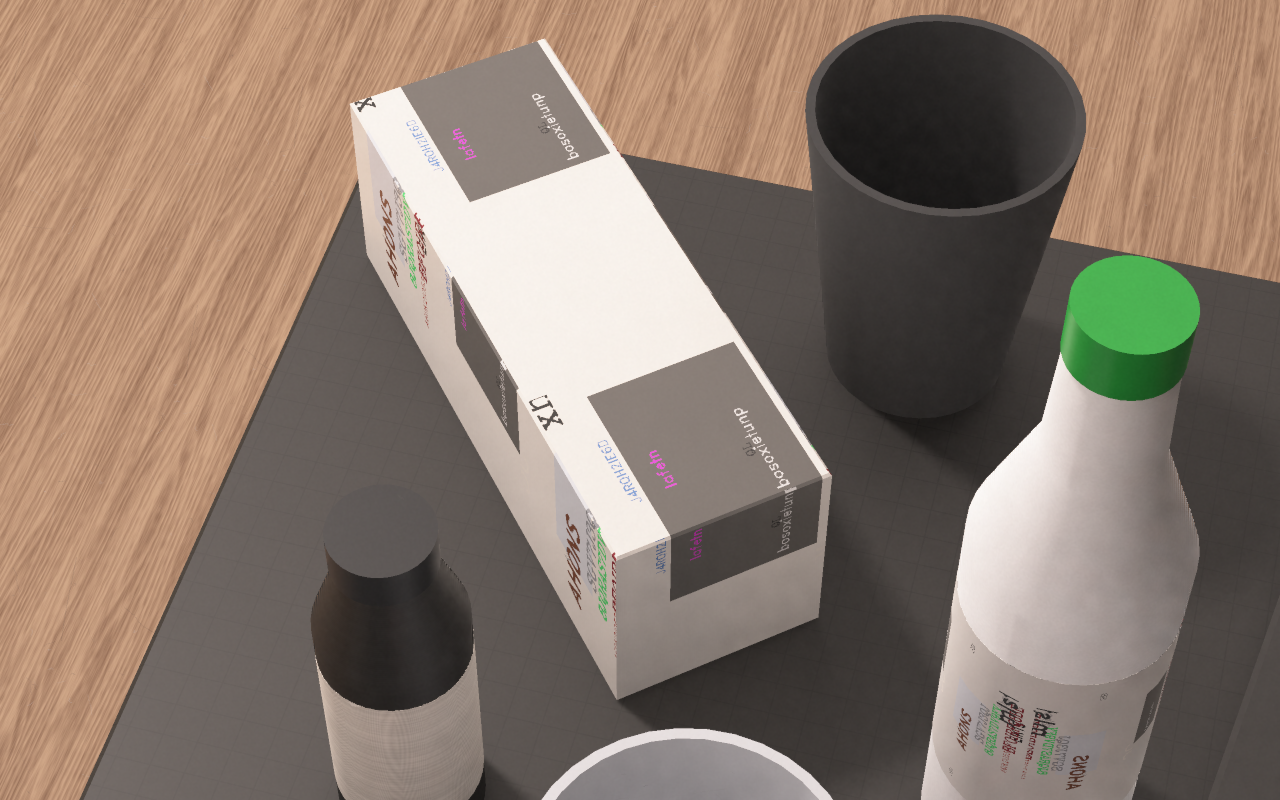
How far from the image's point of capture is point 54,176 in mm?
1884

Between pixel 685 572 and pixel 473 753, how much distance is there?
0.081 m

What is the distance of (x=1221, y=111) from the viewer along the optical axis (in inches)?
75.83

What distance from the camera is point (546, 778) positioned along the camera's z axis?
0.818 m

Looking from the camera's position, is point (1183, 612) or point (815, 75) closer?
point (1183, 612)

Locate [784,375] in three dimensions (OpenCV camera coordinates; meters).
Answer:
(0.048, -0.008, 0.914)

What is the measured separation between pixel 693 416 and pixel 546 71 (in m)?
0.150

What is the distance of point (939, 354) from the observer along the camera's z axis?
0.870 metres

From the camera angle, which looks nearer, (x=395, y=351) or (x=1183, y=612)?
(x=1183, y=612)

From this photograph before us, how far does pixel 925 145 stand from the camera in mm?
892

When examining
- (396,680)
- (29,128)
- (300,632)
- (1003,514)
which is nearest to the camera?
(1003,514)

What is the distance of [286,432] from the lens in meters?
0.898

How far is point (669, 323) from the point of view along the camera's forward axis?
82.9 cm

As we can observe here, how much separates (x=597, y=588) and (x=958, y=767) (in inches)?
4.74

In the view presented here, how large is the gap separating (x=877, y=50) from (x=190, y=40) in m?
1.187

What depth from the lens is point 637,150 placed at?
74.85 inches

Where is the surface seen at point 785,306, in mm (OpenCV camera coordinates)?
(50, -32, 932)
